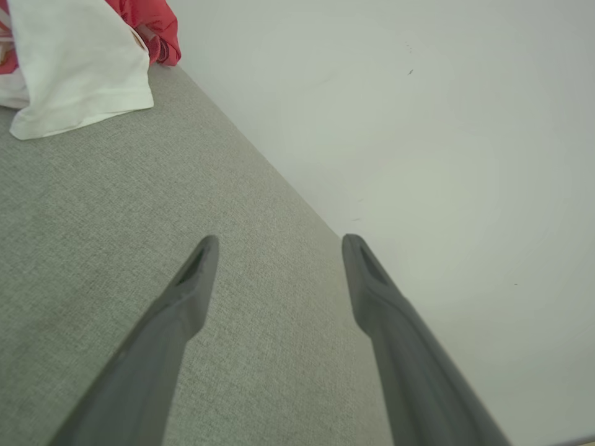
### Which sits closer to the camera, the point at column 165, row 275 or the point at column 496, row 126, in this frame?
The point at column 165, row 275

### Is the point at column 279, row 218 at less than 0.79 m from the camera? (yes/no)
Yes

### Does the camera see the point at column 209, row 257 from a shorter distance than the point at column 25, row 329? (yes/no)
Yes

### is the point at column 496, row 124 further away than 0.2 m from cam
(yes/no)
Yes

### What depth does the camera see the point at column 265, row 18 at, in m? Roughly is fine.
0.52 m

